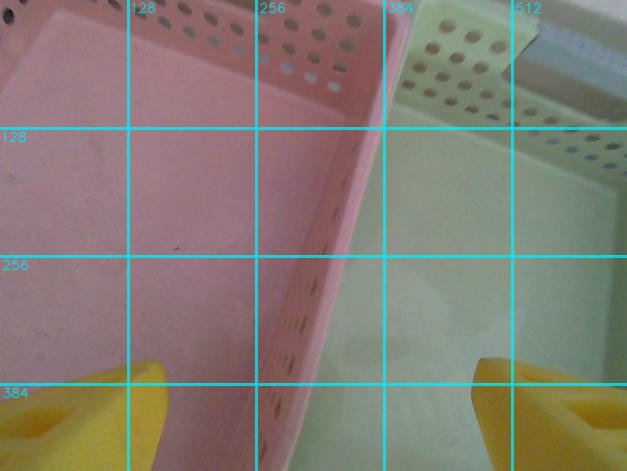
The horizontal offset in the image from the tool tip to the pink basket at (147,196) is 9.6cm left.
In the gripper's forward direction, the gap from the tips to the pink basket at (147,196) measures 13.3cm.
